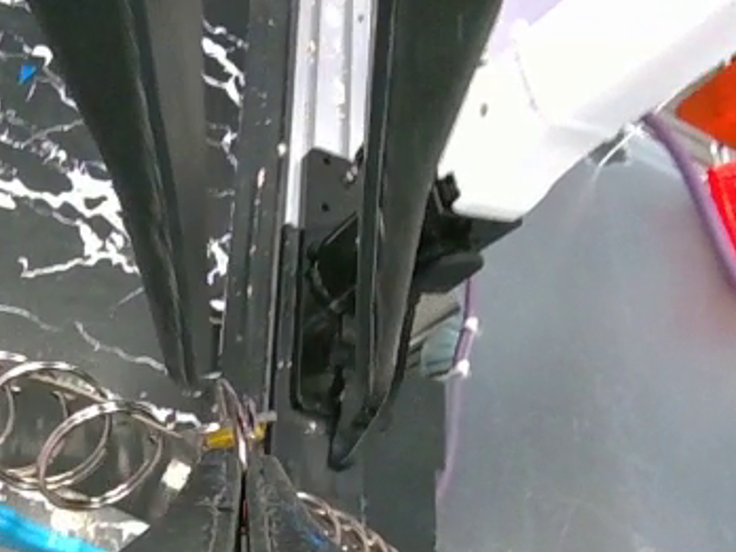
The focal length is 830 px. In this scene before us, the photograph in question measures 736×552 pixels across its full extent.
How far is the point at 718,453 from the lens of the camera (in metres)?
0.722

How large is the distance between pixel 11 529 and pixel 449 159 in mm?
281

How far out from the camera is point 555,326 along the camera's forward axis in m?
0.673

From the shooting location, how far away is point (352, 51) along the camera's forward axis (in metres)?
0.681

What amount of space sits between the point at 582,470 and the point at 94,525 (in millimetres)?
370

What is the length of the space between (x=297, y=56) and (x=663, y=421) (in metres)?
0.411

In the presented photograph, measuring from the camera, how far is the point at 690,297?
2.626 feet

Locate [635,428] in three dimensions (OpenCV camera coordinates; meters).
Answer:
(0.208, 0.121, 0.673)

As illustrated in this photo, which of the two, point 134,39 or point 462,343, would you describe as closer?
point 134,39

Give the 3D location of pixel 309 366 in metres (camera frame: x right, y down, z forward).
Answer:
(-0.036, 0.056, 0.510)

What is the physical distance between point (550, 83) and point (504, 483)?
11.38 inches

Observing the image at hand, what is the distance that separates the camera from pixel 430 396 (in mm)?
564

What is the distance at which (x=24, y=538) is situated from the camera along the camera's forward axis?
373 millimetres

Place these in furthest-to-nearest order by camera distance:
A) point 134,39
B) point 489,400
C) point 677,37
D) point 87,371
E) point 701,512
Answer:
point 701,512
point 489,400
point 87,371
point 677,37
point 134,39

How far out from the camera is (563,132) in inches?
15.70

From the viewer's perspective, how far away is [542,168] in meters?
0.419

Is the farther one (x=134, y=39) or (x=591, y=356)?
(x=591, y=356)

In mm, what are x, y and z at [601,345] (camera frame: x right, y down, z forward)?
(186, 58, 695)

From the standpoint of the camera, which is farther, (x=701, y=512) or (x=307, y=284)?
(x=701, y=512)

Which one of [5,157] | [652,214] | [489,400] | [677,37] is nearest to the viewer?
[677,37]

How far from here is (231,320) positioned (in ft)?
1.652

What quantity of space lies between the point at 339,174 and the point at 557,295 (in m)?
0.212

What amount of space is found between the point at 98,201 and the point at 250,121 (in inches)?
5.71
